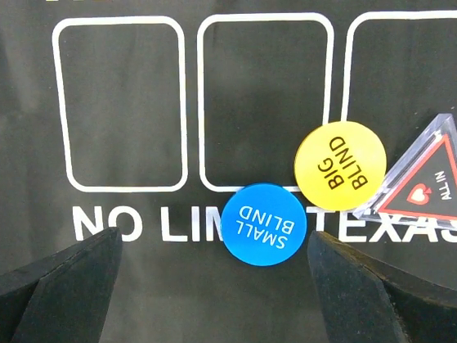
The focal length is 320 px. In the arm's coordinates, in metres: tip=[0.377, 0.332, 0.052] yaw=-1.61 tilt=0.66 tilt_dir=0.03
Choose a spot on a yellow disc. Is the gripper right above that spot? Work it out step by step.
Yellow disc: at (340, 163)
Going straight down, the gripper lands at: (219, 214)
Offset right in the image ≈ 0.067 m
Offset up in the image ≈ 0.031 m
Image right, in the arm's axes = (cos(yaw), sin(yaw)) = (cos(-1.61), sin(-1.61)) = (-0.039, -0.999)
Image up, in the arm's axes = (-sin(yaw), cos(yaw)) = (0.999, -0.039)
Move = offset right * image right + offset up * image up = 0.067 * (-0.039, -0.999) + 0.031 * (0.999, -0.039) = (0.028, -0.068) m
New position = tip + move = (0.377, 0.332) + (0.028, -0.068) = (0.405, 0.264) m
Distance to move = sqrt(0.028^2 + (-0.068)^2) = 0.074 m
Lined up (within 0.02 m)? 0.074 >= 0.02, so no
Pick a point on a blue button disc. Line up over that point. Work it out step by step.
Blue button disc: at (264, 218)
Going straight down, the gripper lands at: (219, 214)
Offset right in the image ≈ 0.026 m
Offset up in the image ≈ -0.002 m
Image right, in the arm's axes = (cos(yaw), sin(yaw)) = (cos(-1.61), sin(-1.61)) = (-0.039, -0.999)
Image up, in the arm's axes = (-sin(yaw), cos(yaw)) = (0.999, -0.039)
Move = offset right * image right + offset up * image up = 0.026 * (-0.039, -0.999) + (-0.002) * (0.999, -0.039) = (-0.003, -0.026) m
New position = tip + move = (0.377, 0.332) + (-0.003, -0.026) = (0.374, 0.306) m
Distance to move = sqrt((-0.003)^2 + (-0.026)^2) = 0.026 m
Lined up already (within 0.02 m)? 0.026 >= 0.02, so no
